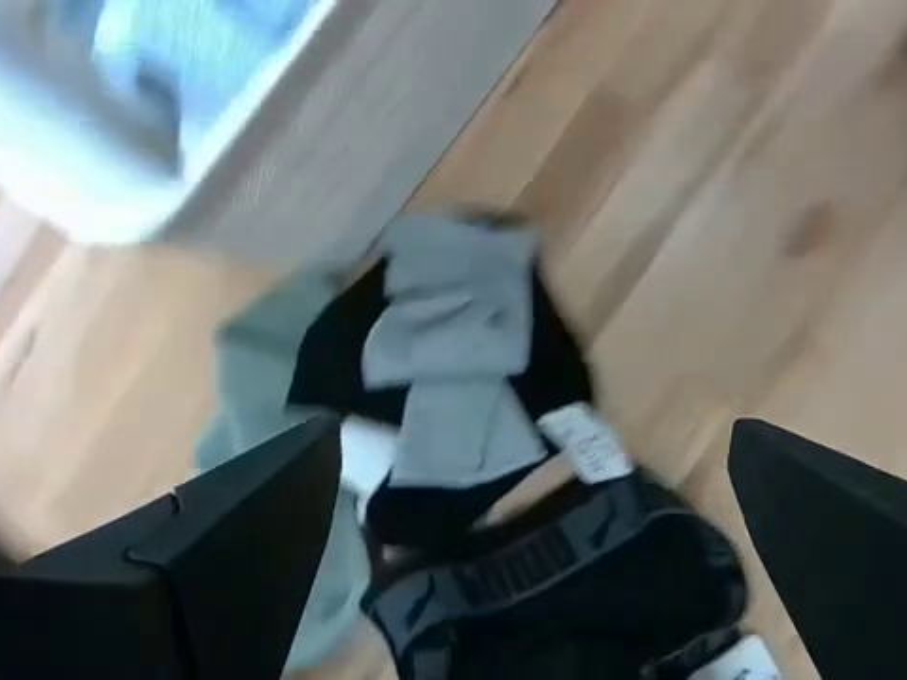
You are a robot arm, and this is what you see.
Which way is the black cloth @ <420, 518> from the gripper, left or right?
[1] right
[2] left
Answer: 2
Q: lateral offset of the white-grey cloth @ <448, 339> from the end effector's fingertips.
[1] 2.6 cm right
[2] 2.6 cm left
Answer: 2
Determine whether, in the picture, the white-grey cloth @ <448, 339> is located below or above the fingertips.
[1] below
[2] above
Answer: 2
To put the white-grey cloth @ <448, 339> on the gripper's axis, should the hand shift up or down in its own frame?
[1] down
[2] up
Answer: 1
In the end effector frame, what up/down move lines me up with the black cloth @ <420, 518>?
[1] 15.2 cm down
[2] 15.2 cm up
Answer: 1
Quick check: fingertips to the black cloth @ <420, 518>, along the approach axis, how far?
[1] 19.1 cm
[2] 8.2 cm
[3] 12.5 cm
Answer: 1
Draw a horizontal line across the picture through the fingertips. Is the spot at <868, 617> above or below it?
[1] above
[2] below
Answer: 2
